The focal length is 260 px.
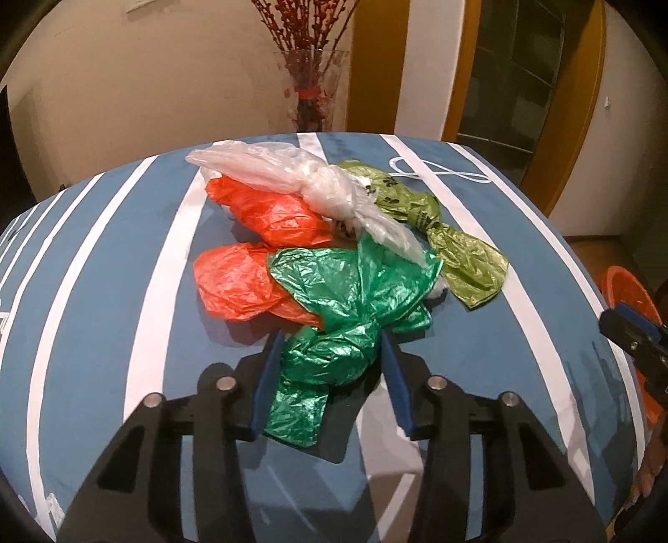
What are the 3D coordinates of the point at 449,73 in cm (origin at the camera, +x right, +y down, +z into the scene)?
(38.1, -65.1, 58.2)

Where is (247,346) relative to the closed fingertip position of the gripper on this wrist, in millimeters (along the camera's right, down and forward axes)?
(-47, 5, 1)

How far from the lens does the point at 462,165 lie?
0.32 m

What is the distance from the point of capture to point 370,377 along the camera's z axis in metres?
0.12

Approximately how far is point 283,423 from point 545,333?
0.19 meters

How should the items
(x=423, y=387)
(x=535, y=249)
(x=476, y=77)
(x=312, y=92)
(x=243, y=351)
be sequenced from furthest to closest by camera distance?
1. (x=476, y=77)
2. (x=312, y=92)
3. (x=535, y=249)
4. (x=243, y=351)
5. (x=423, y=387)

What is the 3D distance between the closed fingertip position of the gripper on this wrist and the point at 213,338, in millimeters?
68

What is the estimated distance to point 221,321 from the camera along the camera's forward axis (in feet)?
0.46

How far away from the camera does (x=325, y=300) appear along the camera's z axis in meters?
0.12

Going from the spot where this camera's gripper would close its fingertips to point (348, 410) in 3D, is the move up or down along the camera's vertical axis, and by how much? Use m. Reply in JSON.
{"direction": "down", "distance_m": 0.032}

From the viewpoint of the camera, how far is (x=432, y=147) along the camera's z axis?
1.161ft

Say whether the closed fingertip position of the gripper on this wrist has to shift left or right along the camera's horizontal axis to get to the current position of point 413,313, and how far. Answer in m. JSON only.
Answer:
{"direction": "right", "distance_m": 0.044}

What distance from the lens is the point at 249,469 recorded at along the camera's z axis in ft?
0.29

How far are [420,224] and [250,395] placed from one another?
0.567ft

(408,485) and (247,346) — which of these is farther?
(247,346)

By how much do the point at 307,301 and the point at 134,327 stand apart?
0.399 feet

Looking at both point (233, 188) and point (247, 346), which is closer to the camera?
point (247, 346)

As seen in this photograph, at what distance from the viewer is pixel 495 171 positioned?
1.078ft

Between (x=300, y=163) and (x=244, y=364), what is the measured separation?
129 millimetres

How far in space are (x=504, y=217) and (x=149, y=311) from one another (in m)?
0.34

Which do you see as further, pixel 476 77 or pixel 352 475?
pixel 476 77

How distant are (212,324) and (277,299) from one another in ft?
0.17

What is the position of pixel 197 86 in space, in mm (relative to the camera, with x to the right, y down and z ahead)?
(-396, -548, 523)

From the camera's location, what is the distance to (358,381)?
12.3 centimetres

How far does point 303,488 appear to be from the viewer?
8.5 centimetres

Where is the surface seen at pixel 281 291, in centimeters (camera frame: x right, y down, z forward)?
(-2.5, 0.9, 12.6)

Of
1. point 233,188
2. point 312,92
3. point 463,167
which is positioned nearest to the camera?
point 233,188
